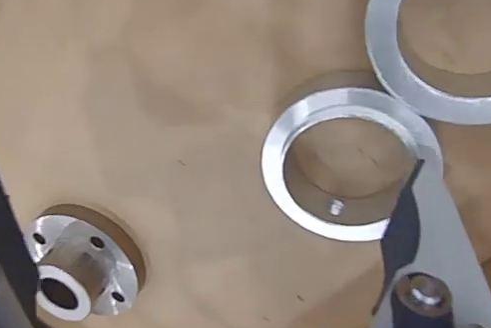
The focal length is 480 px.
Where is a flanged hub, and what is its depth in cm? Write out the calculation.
Position in the image: (78, 271)
Endpoints: (84, 219), (84, 319)
Apparent size = 319 - 219 = 100 px
Actual size ≈ 4.0 cm
Depth = focal length × actual size / apparent size = 480 × 4.0 / 100 = 19.2 cm
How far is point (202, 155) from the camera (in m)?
0.16
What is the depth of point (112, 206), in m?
0.19
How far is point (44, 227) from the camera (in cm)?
19.8
